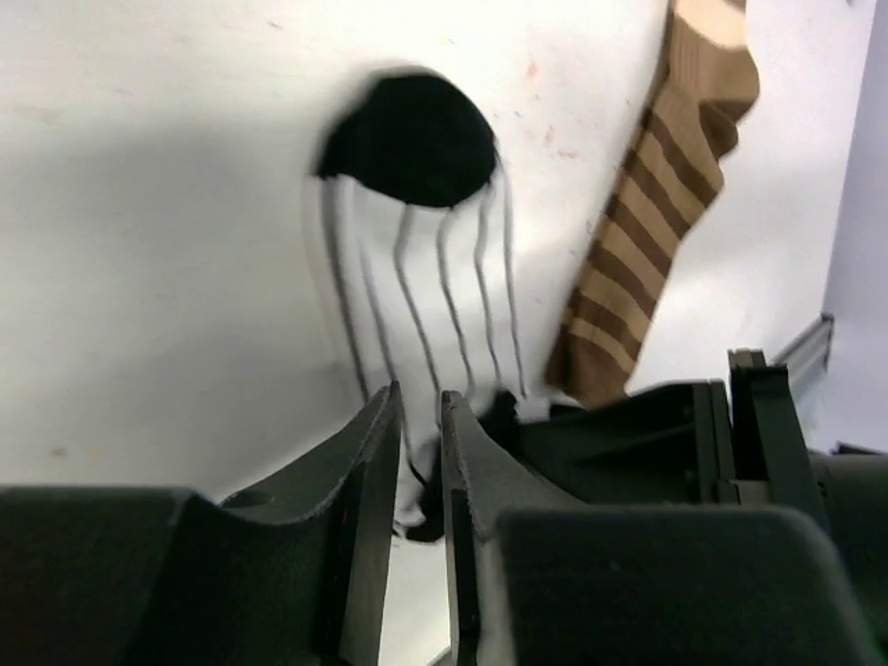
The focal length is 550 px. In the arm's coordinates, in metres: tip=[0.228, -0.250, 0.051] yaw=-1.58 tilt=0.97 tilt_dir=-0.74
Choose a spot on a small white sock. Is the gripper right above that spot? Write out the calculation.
Small white sock: at (423, 278)
Spot straight below the gripper: (336, 368)
Offset right in the image ≈ 0.036 m
Offset up in the image ≈ 0.027 m
Image right, in the arm's axes = (cos(yaw), sin(yaw)) = (cos(-1.58), sin(-1.58)) = (-0.009, -1.000)
Image up, in the arm's axes = (-sin(yaw), cos(yaw)) = (1.000, -0.009)
Move = offset right * image right + offset up * image up = 0.036 * (-0.009, -1.000) + 0.027 * (1.000, -0.009) = (0.027, -0.036) m
Target = tip + move = (0.228, -0.250) + (0.027, -0.036) = (0.255, -0.286) m
Length of the move = sqrt(0.027^2 + (-0.036)^2) = 0.045 m
Lined up (within 0.02 m)? 0.045 >= 0.02, so no
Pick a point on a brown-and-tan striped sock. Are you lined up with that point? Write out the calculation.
Brown-and-tan striped sock: at (663, 194)
Spot straight below the gripper: (336, 368)
Offset right in the image ≈ 0.194 m
Offset up in the image ≈ 0.061 m
Image right, in the arm's axes = (cos(yaw), sin(yaw)) = (cos(-1.58), sin(-1.58)) = (-0.009, -1.000)
Image up, in the arm's axes = (-sin(yaw), cos(yaw)) = (1.000, -0.009)
Move = offset right * image right + offset up * image up = 0.194 * (-0.009, -1.000) + 0.061 * (1.000, -0.009) = (0.059, -0.195) m
Target = tip + move = (0.228, -0.250) + (0.059, -0.195) = (0.287, -0.445) m
Length of the move = sqrt(0.059^2 + (-0.195)^2) = 0.204 m
Lined up (within 0.02 m)? 0.204 >= 0.02, so no
